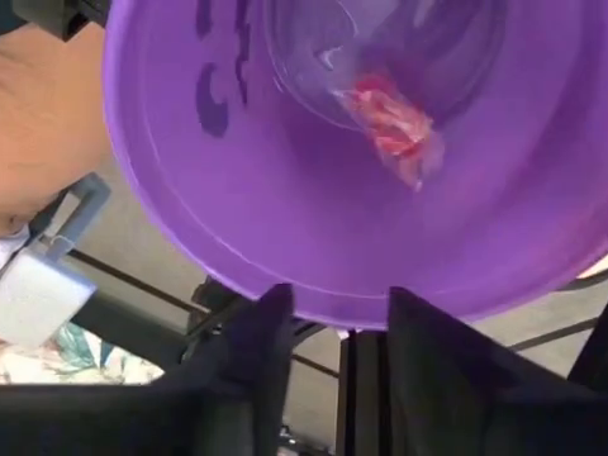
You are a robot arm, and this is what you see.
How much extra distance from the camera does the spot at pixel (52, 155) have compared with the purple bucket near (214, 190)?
The spot at pixel (52, 155) sits deeper in the scene than the purple bucket near (214, 190), by 37.5 centimetres.

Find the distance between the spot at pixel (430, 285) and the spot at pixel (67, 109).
Measured in 3D, the distance from the spot at pixel (430, 285) to the spot at pixel (67, 109) is 50.1 centimetres.

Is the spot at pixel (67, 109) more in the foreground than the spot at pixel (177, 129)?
nope

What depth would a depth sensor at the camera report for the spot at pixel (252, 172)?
The camera depth at the spot at pixel (252, 172) is 17.7 centimetres.

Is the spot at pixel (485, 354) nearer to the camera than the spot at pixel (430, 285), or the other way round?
Comparing how far the spot at pixel (430, 285) and the spot at pixel (485, 354) are from the camera, the nearer is the spot at pixel (485, 354).

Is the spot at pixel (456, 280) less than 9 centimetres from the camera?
nope

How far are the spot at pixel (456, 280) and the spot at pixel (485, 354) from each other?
The spot at pixel (456, 280) and the spot at pixel (485, 354) are 10.4 centimetres apart.

